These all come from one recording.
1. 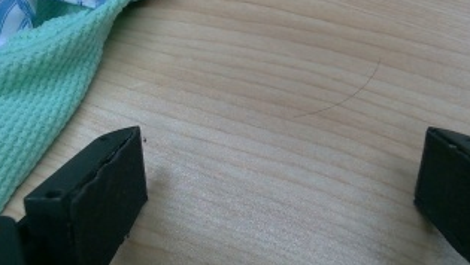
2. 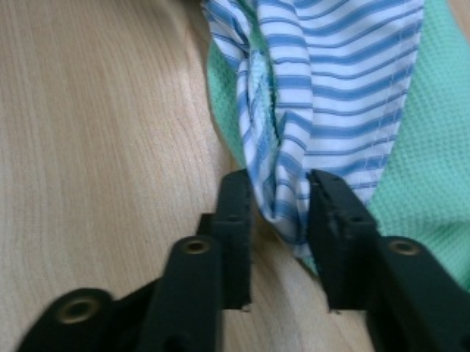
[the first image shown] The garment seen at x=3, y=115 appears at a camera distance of 0.107 metres.
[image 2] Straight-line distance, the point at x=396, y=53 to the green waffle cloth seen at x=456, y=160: 0.051 metres.
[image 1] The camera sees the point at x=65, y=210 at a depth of 0.059 metres.
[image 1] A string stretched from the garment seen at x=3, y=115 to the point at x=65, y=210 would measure 0.069 metres.
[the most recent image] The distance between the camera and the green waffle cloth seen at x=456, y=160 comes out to 0.122 metres.
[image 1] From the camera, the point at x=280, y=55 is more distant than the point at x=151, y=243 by 0.028 metres.
